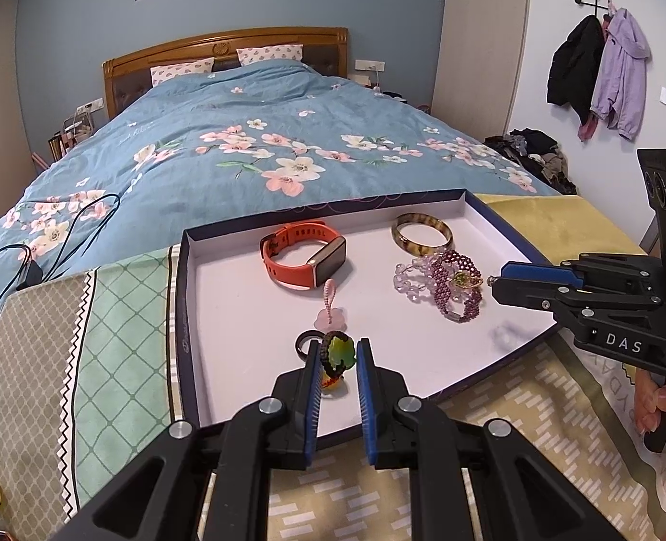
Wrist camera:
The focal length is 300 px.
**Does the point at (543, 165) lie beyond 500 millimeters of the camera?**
Yep.

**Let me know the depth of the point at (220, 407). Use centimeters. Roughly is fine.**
~15 centimeters.

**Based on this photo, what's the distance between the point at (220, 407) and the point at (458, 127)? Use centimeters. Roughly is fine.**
~256 centimeters.

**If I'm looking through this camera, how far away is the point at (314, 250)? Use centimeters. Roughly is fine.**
~26 centimeters.

